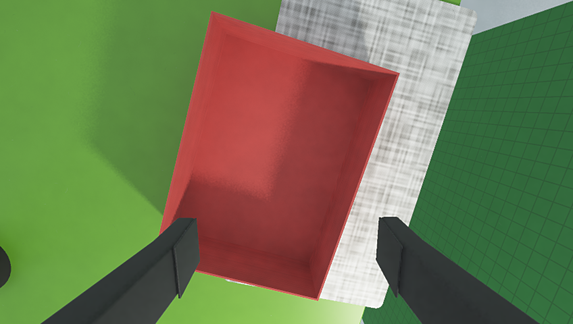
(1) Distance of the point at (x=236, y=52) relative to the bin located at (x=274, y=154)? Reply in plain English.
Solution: About 13.9 cm.
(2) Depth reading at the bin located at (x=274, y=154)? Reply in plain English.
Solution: The camera is 39.3 cm from the bin located at (x=274, y=154).
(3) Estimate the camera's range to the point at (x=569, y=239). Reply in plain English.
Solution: Approximately 48.0 cm.
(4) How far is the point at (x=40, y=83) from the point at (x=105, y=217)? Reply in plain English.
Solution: About 19.0 cm, straight-line.
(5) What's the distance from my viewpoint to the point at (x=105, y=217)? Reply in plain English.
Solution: Close to 40.5 cm.
